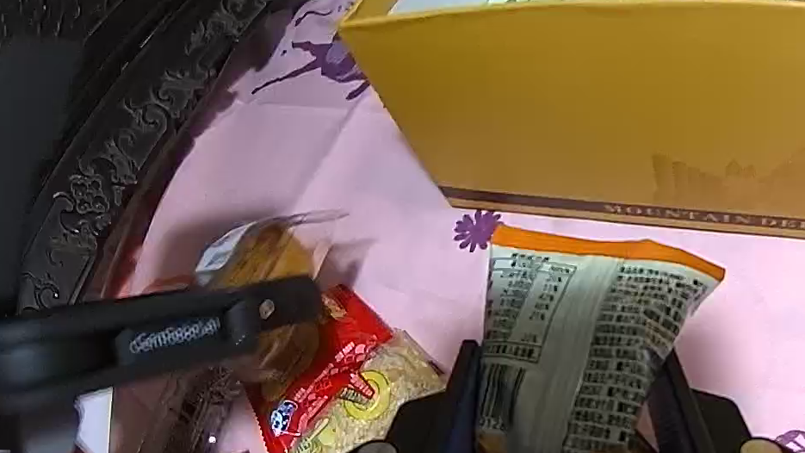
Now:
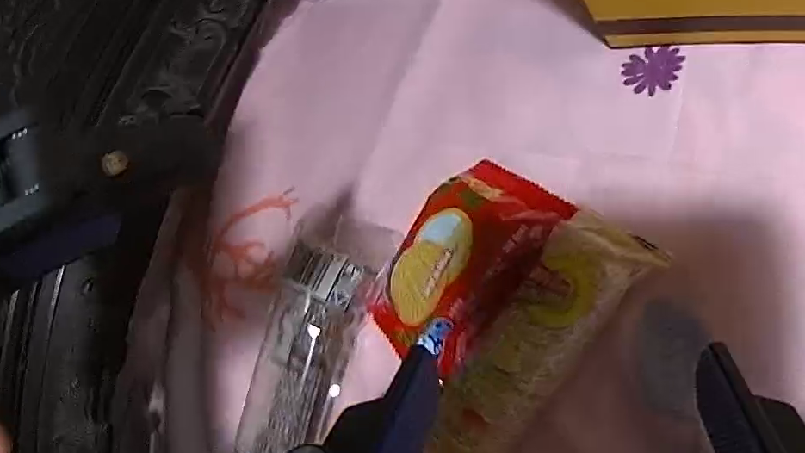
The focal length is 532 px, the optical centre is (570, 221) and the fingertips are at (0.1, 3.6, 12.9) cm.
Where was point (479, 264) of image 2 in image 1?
[319, 366]
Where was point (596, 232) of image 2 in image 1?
[403, 355]
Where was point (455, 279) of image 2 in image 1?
[301, 373]
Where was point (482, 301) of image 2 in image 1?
[320, 393]
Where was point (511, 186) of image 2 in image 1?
[354, 309]
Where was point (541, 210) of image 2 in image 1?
[367, 332]
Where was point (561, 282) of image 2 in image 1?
[369, 389]
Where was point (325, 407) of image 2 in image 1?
[204, 451]
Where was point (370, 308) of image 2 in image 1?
[244, 383]
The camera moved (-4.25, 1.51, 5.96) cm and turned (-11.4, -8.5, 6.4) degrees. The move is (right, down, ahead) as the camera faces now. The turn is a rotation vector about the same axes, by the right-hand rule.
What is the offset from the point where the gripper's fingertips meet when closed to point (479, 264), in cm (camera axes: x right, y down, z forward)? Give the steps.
Same point in image 1: (319, 366)
Lens distortion: too large to triangulate
Depth ≈ 17.5 cm
Right of the camera = (x - centre x) * depth / focal length = (479 - 570) * 17.5 / 532 = -3.0 cm
Down from the camera = (y - centre y) * depth / focal length = (264 - 221) * 17.5 / 532 = 1.4 cm
From the fingertips = (right, down, depth) - fingertips = (-3.0, 1.4, 17.5) - (0.1, 3.6, 12.9) = (-3.1, -2.2, 4.6) cm
Is that point where the fingertips would close? no
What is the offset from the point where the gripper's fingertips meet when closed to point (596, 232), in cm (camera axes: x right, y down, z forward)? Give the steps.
Same point in image 1: (403, 355)
Lens distortion: too large to triangulate
Depth ≈ 17.0 cm
Right of the camera = (x - centre x) * depth / focal length = (596 - 570) * 17.0 / 532 = 0.8 cm
Down from the camera = (y - centre y) * depth / focal length = (232 - 221) * 17.0 / 532 = 0.4 cm
From the fingertips = (right, down, depth) - fingertips = (0.8, 0.4, 17.0) - (0.1, 3.6, 12.9) = (0.7, -3.2, 4.1) cm
Is that point where the fingertips would close? no
